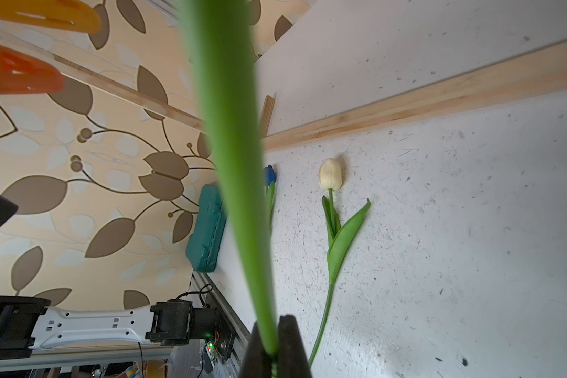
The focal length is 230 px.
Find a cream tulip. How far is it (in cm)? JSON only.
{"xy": [331, 168], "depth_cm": 32.7}
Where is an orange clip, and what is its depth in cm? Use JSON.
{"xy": [32, 73], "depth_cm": 12.4}
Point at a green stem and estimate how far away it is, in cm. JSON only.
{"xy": [331, 288], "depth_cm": 31.3}
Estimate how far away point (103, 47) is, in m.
0.668
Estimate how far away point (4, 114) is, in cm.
58.1
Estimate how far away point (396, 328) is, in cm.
23.7
